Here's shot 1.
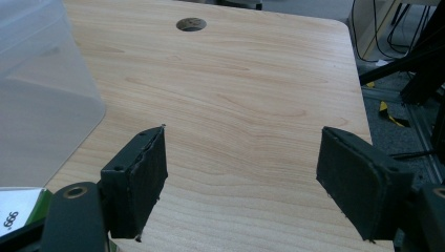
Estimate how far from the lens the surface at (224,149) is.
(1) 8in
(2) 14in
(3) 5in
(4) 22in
1
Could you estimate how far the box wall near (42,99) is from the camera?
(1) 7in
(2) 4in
1
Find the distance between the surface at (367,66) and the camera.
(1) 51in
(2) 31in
1
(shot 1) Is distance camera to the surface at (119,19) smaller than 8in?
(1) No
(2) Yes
1
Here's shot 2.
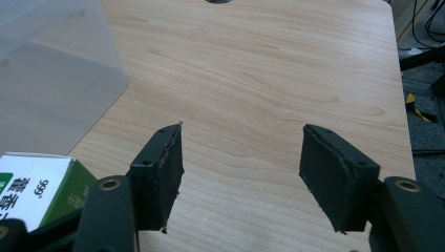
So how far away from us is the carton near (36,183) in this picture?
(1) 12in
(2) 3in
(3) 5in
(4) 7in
2
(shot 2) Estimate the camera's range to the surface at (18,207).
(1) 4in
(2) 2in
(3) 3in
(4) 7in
3
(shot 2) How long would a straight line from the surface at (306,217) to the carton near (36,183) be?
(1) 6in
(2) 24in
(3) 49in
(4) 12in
1
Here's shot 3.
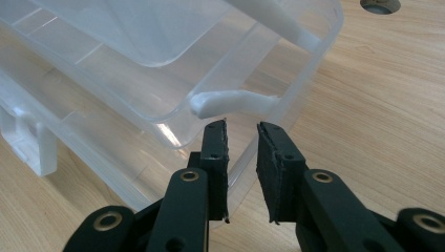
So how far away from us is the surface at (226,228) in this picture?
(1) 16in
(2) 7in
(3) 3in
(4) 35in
2
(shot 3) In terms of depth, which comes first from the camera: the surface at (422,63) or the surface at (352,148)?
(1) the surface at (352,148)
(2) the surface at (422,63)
1
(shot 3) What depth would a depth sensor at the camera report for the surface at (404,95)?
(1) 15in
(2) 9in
2
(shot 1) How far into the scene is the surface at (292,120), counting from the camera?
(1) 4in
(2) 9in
2
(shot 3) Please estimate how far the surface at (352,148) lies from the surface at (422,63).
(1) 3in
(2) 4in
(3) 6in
3
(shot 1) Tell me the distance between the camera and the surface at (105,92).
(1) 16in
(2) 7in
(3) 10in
3
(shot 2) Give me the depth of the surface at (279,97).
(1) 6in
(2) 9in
2
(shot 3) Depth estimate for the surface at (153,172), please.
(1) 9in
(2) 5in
1
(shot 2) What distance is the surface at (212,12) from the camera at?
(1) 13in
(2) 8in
1
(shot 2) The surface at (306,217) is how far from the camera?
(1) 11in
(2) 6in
2
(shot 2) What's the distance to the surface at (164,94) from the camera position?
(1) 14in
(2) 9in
2
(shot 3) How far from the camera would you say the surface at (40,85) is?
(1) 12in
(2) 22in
1
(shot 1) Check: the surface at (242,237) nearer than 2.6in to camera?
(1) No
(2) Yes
1
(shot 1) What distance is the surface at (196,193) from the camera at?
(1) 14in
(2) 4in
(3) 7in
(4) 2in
3
